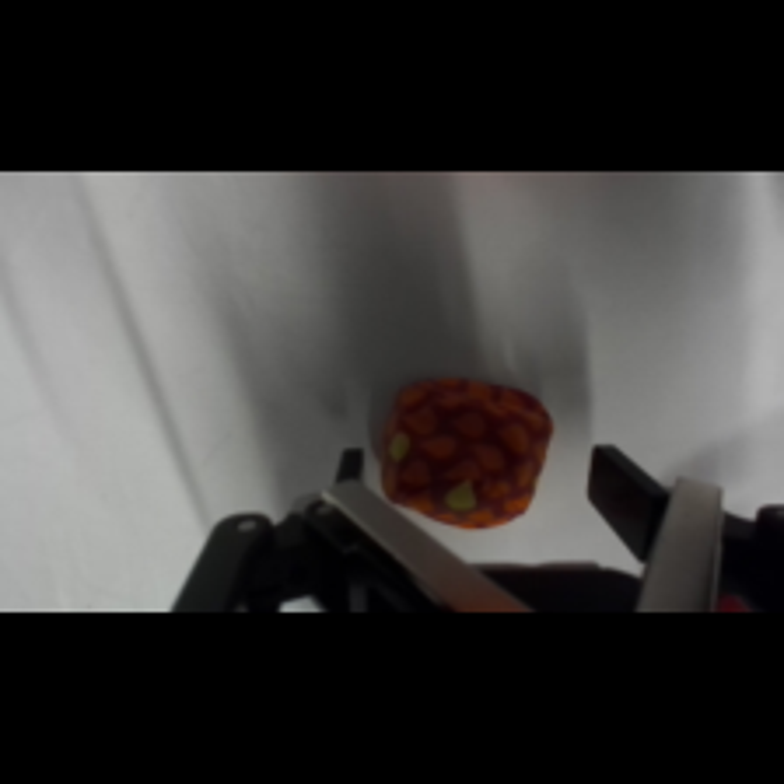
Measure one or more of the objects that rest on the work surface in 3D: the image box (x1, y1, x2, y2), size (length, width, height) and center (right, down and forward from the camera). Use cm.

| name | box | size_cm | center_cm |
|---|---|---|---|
| orange patterned bean bag | [382, 382, 553, 528] | [5.8, 5.1, 4.9] | [2.7, 1.9, 17.2] |

